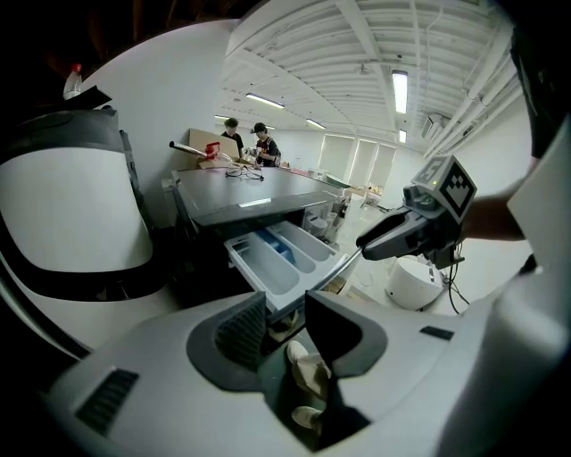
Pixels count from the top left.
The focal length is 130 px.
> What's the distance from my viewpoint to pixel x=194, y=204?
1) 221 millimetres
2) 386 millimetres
1)
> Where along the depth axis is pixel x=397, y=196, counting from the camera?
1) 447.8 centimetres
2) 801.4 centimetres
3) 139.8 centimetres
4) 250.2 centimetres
1)
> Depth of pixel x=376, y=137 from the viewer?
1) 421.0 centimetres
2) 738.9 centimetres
1)
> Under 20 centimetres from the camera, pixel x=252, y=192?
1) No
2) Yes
1)
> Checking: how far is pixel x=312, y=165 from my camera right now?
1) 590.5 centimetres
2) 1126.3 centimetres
1)
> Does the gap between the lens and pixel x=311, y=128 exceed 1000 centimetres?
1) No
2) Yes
1)
